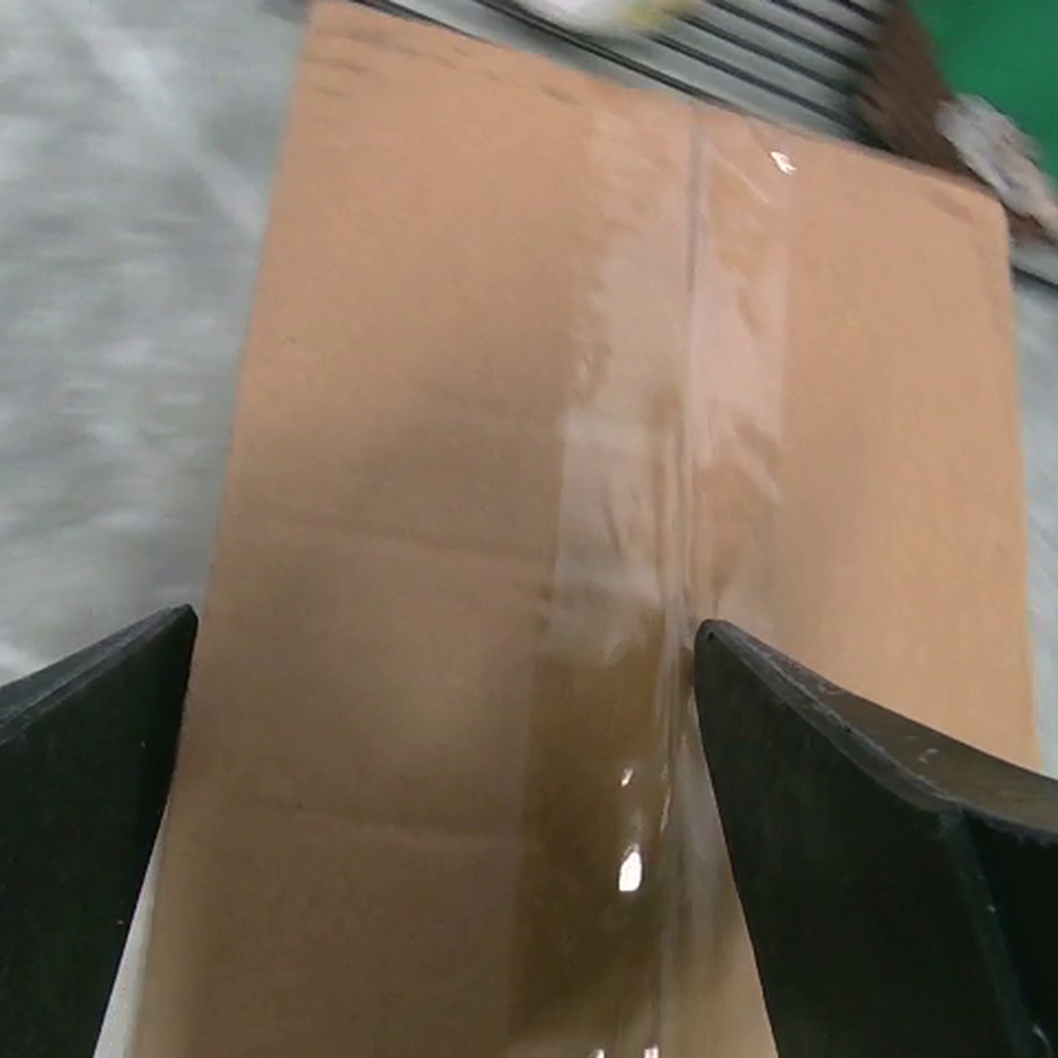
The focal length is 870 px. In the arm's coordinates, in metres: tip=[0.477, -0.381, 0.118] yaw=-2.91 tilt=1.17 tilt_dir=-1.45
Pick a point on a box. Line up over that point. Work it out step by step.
Box: at (620, 364)
Going straight down, the gripper lands at: (443, 636)
Offset right in the image ≈ 0.029 m
Offset up in the image ≈ 0.050 m
Image right, in the arm's axes = (cos(yaw), sin(yaw)) = (cos(-2.91), sin(-2.91)) = (-0.973, -0.230)
Image up, in the arm's axes = (-sin(yaw), cos(yaw)) = (0.230, -0.973)
Move = offset right * image right + offset up * image up = 0.029 * (-0.973, -0.230) + 0.050 * (0.230, -0.973) = (-0.017, -0.055) m
Goal = tip + move = (0.477, -0.381) + (-0.017, -0.055) = (0.460, -0.436) m
Length of the move = sqrt((-0.017)^2 + (-0.055)^2) = 0.058 m
Already lined up (within 0.02 m)? 0.058 >= 0.02, so no
